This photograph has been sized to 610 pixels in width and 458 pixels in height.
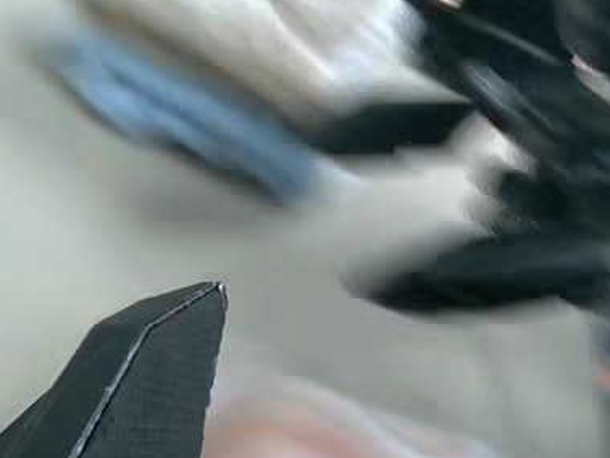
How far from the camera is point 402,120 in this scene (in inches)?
9.12

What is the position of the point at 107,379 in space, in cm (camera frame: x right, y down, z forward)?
(-2.0, 1.6, 6.9)

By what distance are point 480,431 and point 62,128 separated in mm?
245

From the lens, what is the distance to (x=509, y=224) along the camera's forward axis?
19.7cm

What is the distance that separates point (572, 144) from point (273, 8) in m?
0.188

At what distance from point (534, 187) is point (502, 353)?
130 millimetres

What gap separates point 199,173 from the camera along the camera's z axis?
340 mm

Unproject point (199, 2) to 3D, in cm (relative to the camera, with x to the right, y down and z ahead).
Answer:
(-5.0, -10.9, 31.7)

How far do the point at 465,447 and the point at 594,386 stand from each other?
10.2 centimetres

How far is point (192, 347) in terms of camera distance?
0.090 meters

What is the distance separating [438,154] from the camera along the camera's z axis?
245mm

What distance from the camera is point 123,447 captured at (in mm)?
68

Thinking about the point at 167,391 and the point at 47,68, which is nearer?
the point at 167,391

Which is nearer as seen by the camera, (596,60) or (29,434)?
(29,434)

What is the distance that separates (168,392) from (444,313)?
11.0 centimetres

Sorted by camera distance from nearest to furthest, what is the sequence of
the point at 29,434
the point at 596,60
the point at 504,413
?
the point at 29,434
the point at 596,60
the point at 504,413

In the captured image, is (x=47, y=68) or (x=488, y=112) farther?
(x=47, y=68)

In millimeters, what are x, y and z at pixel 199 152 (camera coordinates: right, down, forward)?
(-54, -40, 342)

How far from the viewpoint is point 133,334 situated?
2.97 inches

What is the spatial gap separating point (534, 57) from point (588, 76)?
21 mm

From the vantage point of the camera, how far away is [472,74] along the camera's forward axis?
0.220m

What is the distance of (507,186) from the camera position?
207 millimetres

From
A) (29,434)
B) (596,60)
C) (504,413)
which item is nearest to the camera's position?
(29,434)
